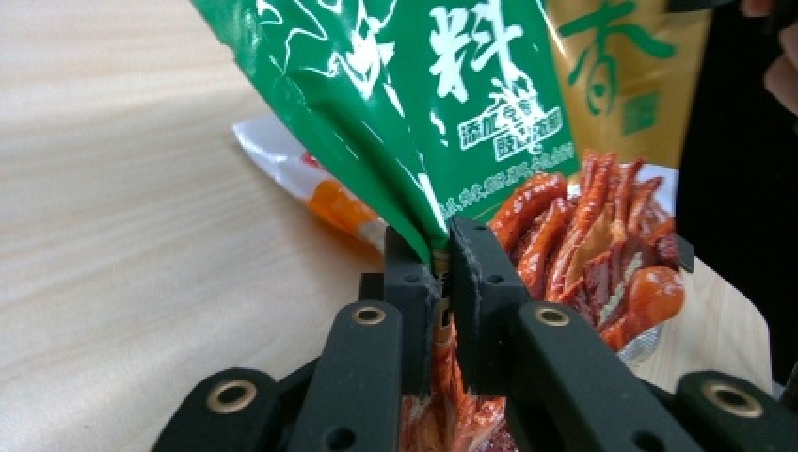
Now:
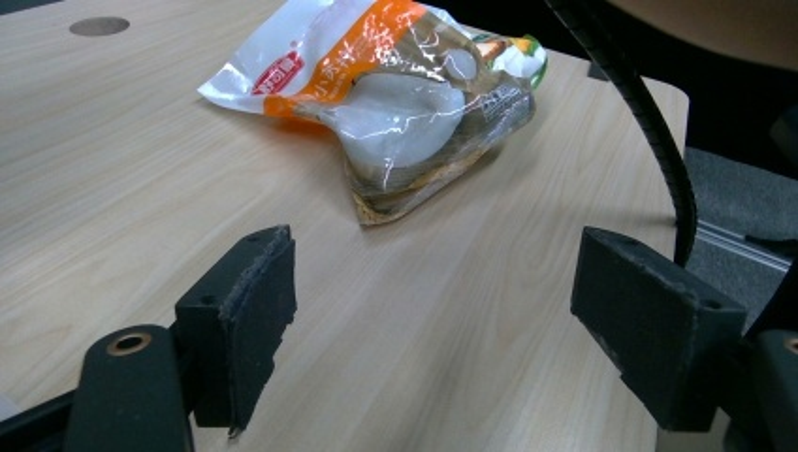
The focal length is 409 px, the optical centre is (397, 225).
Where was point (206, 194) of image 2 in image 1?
[190, 318]
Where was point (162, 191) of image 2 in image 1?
[126, 290]
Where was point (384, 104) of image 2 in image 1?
hidden
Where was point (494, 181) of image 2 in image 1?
hidden
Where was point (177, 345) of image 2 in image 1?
on the gripper
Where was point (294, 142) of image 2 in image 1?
[336, 254]
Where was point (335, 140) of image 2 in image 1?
hidden
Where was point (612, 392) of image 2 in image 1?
out of view
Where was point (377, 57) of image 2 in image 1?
hidden
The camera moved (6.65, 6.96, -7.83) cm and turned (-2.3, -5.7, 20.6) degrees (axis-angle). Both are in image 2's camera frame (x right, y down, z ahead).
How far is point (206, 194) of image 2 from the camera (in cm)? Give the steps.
In image 1: (190, 318)
Lens distortion: small
Without the rotation = (190, 318) rotated by (2.3, 5.7, -20.6) degrees = (280, 354)
Disparity in y = 354 - 194 = 160 px
Pixels from centre = 354 - 225 = 129 px
Depth = (focal length × move down - pixels from centre × move ahead) / disparity = (409 × 6.96 - 129 × (-7.83)) / 160 = (2846.64 - (-1010.07)) / 160 = 3856.71 / 160 = 24.1 cm
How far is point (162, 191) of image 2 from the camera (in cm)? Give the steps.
In image 1: (126, 290)
Lens distortion: small
Without the rotation = (126, 290) rotated by (2.3, 5.7, -20.6) degrees = (216, 349)
Disparity in y = 349 - 191 = 158 px
Pixels from centre = 349 - 225 = 124 px
Depth = (focal length × move down - pixels from centre × move ahead) / disparity = (409 × 6.96 - 124 × (-7.83)) / 158 = (2846.64 - (-970.92)) / 158 = 3817.56 / 158 = 24.2 cm
